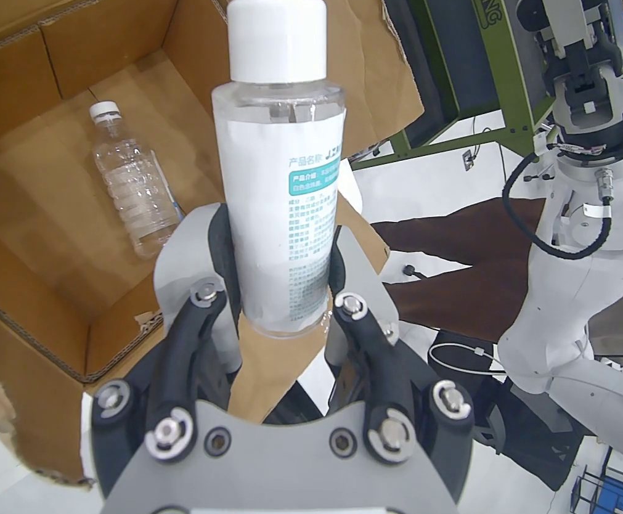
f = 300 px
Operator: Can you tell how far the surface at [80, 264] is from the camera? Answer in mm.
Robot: about 317 mm
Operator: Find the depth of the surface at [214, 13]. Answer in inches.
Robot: about 9.7 in
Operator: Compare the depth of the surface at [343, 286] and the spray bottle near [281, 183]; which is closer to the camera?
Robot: the spray bottle near [281, 183]
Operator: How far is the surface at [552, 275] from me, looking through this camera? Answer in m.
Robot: about 0.409 m
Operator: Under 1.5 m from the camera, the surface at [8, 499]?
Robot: yep
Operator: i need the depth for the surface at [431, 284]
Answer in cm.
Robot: about 90.6 cm
